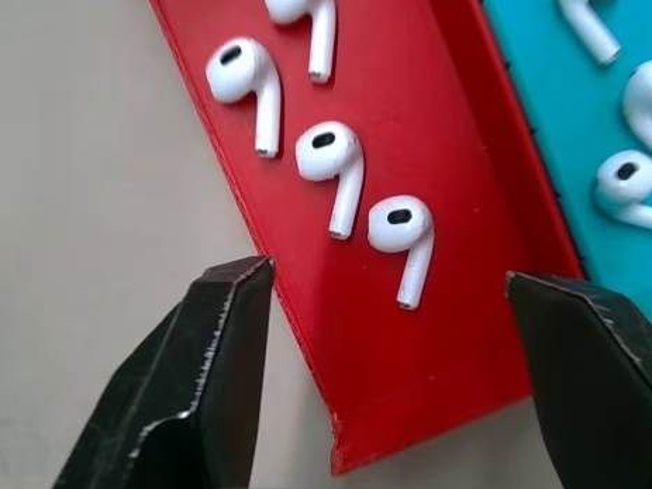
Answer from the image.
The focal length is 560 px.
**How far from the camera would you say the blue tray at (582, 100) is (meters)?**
0.151 m

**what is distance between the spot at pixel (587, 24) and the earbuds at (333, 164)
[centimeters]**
7.9 cm

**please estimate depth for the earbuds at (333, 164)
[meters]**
0.143 m

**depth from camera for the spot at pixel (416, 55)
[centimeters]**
15.1 cm

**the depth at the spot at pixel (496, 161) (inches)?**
5.8 in

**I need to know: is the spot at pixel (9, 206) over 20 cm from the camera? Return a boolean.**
False

